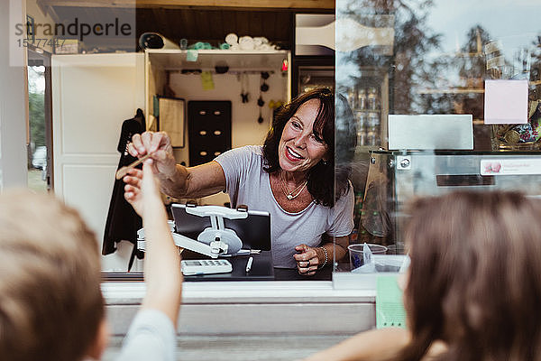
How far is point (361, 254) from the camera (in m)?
1.33
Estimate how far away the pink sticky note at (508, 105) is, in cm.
131.9
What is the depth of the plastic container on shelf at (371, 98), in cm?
132.3
